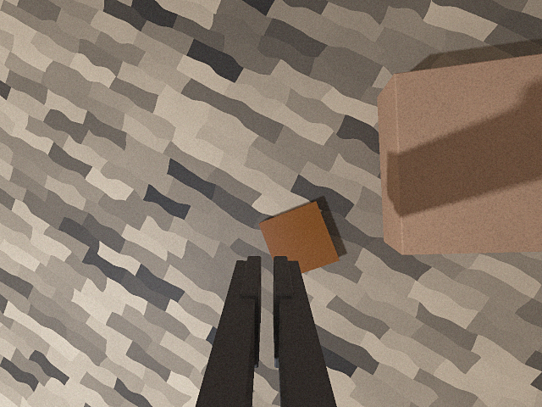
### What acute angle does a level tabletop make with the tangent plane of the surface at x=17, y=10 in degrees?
About 0°

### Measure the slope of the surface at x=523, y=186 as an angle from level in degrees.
About 0°

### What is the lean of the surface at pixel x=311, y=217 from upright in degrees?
About 90°

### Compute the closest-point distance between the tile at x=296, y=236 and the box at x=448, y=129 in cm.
About 3.8 cm

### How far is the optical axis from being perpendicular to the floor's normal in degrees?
About 80°

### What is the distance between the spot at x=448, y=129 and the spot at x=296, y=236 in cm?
About 12.5 cm

